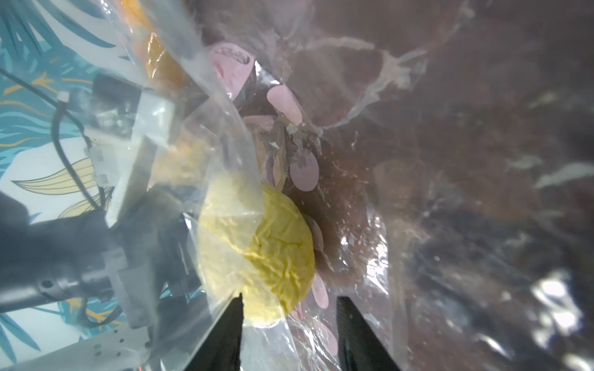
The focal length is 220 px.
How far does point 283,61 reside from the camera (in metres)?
0.139

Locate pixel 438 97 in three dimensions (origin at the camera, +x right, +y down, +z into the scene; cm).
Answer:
(4.7, -2.8, 7.6)

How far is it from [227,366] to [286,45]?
0.147 metres

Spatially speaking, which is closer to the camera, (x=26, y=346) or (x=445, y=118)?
(x=445, y=118)

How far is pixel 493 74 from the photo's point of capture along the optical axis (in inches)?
2.51

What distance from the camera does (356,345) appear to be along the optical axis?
7.2 centimetres

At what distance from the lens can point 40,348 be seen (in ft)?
1.860

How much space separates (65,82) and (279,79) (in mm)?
606

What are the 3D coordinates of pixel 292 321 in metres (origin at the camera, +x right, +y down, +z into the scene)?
(-0.005, 0.122, 0.216)

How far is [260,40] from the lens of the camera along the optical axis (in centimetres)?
15.4

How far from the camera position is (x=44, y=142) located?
1.536 feet

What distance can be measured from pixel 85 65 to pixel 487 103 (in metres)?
0.708

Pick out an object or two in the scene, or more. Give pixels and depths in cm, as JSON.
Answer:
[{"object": "pear", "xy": [262, 247], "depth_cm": 13.0}]

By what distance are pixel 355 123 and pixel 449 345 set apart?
3.69 inches

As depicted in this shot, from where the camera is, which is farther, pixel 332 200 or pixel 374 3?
pixel 332 200

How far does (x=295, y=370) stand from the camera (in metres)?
0.236

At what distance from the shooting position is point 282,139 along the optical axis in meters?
0.160

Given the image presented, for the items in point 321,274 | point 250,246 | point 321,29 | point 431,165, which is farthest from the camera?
point 321,274
